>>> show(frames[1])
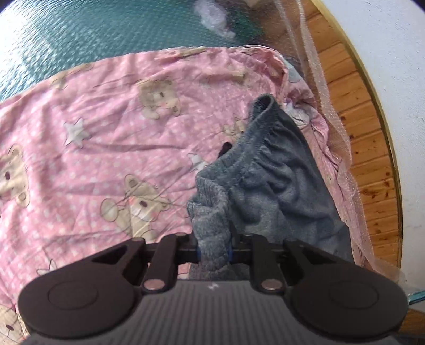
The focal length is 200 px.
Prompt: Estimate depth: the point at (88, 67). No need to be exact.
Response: 15 centimetres

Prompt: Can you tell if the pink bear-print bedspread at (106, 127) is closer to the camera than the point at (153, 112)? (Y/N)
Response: Y

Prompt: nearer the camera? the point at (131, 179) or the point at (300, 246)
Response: the point at (300, 246)

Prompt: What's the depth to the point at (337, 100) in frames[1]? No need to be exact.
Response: 45 centimetres

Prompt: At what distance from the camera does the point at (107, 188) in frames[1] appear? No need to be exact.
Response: 15 centimetres

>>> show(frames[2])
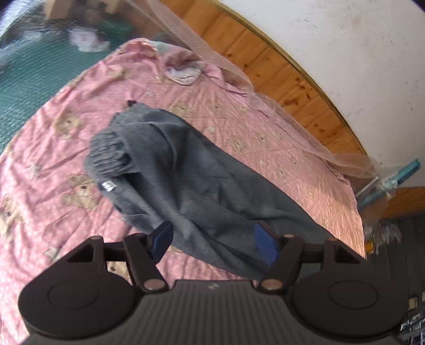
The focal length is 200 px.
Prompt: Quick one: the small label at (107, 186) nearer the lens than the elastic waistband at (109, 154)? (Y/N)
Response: N

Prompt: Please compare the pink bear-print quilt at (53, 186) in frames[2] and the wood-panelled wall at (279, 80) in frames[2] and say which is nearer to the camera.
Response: the pink bear-print quilt

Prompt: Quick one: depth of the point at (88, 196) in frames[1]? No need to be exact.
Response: 14 centimetres

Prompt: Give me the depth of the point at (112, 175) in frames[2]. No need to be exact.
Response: 23 centimetres

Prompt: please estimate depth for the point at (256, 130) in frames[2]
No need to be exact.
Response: 61 centimetres

